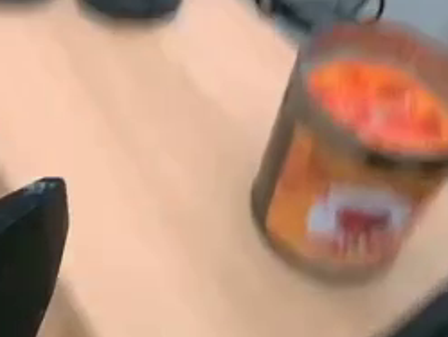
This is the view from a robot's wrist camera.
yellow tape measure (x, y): Not in this picture
jar (x, y): column 362, row 170
